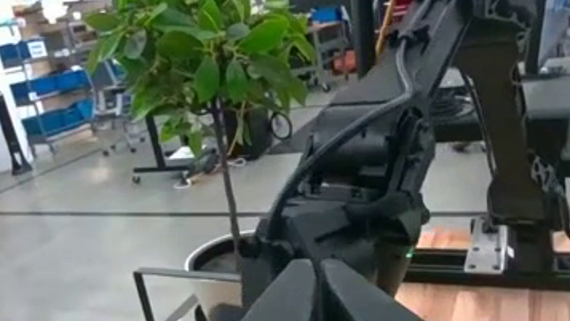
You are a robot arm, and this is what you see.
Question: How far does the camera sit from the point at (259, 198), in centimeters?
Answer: I'd say 383.3 centimeters.

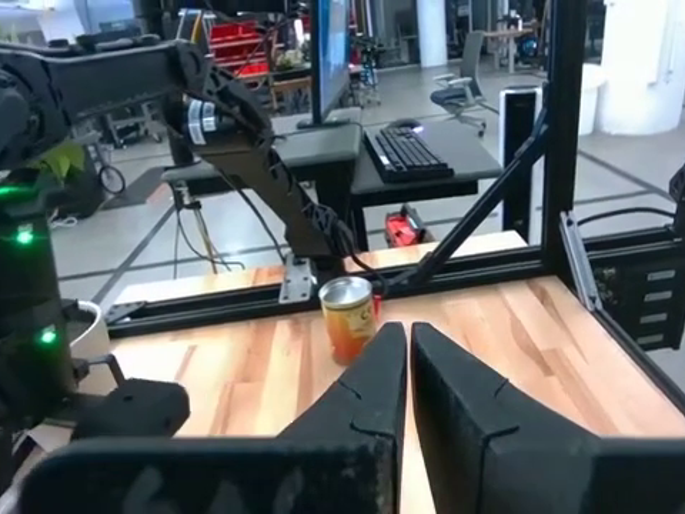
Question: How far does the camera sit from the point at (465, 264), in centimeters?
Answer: I'd say 76.7 centimeters.

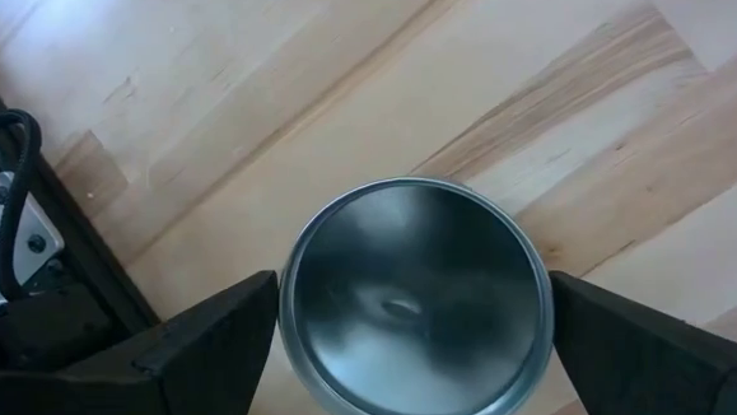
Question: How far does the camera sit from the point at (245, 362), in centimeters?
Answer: I'd say 8.5 centimeters.

